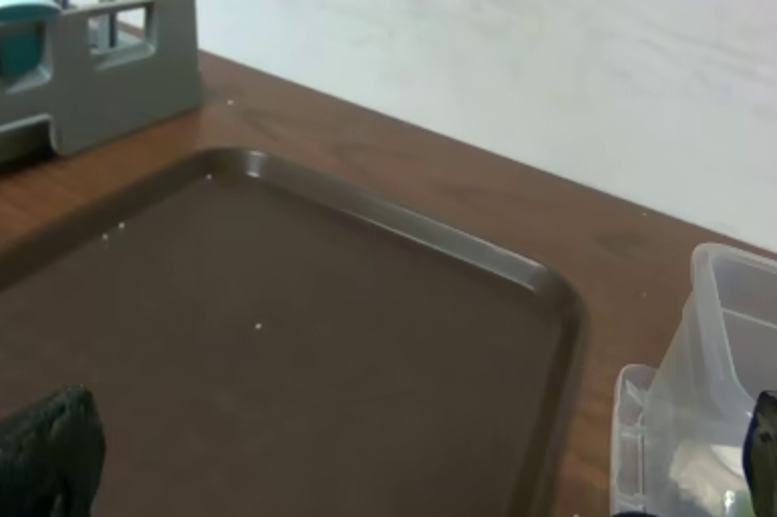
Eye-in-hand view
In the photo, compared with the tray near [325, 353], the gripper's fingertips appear lower.
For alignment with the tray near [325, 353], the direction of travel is left.
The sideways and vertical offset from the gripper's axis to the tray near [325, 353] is 4.9 centimeters to the left and 14.3 centimeters down.
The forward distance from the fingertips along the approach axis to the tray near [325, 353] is 21.1 centimeters.
